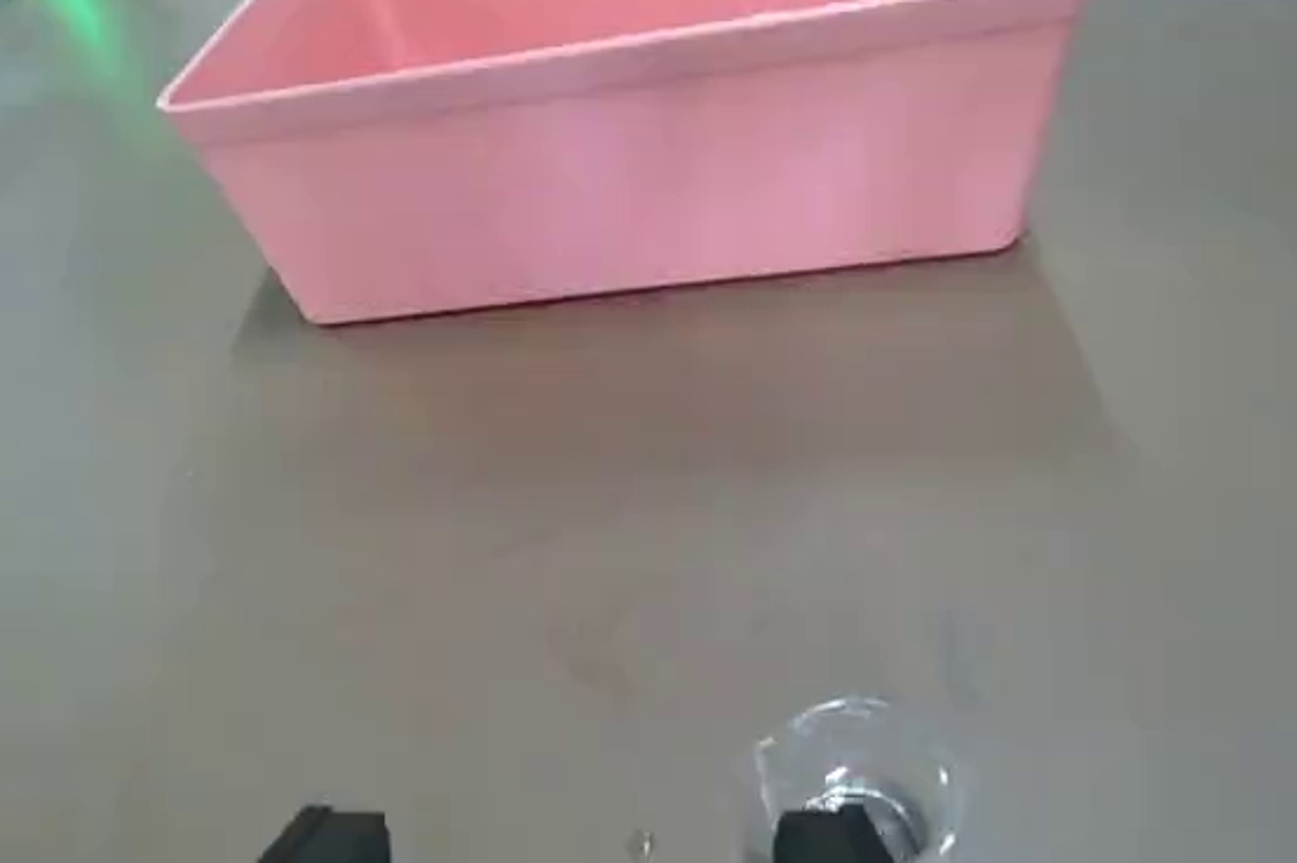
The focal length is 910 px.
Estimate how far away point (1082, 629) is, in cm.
24.4
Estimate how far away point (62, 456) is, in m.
0.364
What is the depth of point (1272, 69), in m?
0.412
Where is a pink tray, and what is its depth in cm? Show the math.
Location: (432, 141)
Opposite edges: (195, 147), (1040, 147)
Size in the image = 1040 - 195 = 845 px
Actual size ≈ 30.0 cm
Depth = focal length × actual size / size in the image = 910 × 30.0 / 845 = 32.3 cm
